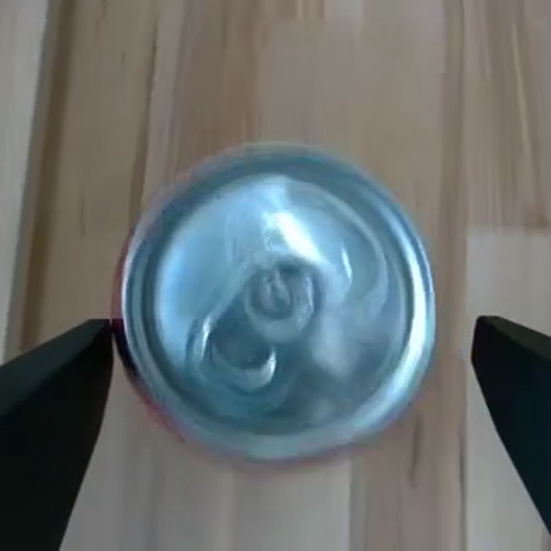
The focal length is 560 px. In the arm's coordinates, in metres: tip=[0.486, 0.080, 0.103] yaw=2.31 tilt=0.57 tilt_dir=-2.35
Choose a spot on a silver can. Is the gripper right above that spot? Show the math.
Silver can: at (275, 301)
Where the gripper would land: (298, 345)
Error right in the picture ≈ -0.005 m
Error up in the picture ≈ 0.008 m
Picture right, in the arm's axes = (cos(yaw), sin(yaw)) = (cos(2.31), sin(2.31)) = (-0.674, 0.739)
Picture up, in the arm's axes = (-sin(yaw), cos(yaw)) = (-0.739, -0.674)
Move = error right * picture right + error up * picture up = -0.005 * (-0.674, 0.739) + 0.008 * (-0.739, -0.674) = (-0.003, -0.009) m
New position = tip + move = (0.486, 0.080) + (-0.003, -0.009) = (0.483, 0.071) m
Length of the move = sqrt((-0.003)^2 + (-0.009)^2) = 0.009 m
Lined up (within 0.02 m)? 0.009 < 0.02, so yes
